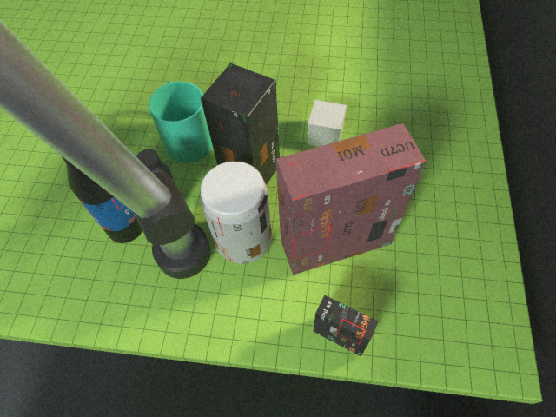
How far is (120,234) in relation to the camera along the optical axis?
0.669 meters

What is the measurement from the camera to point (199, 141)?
28.78 inches

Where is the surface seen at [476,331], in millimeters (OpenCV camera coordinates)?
(268, 166, 607)

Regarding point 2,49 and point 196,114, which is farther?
point 196,114

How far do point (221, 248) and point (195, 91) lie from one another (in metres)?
0.265

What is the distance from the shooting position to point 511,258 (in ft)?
2.159

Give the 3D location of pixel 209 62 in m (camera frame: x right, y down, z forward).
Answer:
(-0.135, -0.289, 0.887)

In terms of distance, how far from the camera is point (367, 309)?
627 millimetres

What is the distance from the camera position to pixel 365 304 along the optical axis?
2.069 ft

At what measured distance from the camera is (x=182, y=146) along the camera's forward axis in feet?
2.382

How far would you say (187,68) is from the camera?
88.0cm

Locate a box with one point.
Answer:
(243, 119)

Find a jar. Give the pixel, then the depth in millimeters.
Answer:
[237,211], 542 millimeters

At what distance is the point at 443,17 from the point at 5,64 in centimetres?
87.0

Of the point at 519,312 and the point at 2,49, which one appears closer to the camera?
the point at 2,49

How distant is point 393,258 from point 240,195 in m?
0.261

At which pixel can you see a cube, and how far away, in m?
(326, 122), 0.730 m

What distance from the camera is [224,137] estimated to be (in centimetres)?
62.7

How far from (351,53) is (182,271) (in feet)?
1.794

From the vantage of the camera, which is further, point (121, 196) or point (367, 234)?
point (367, 234)
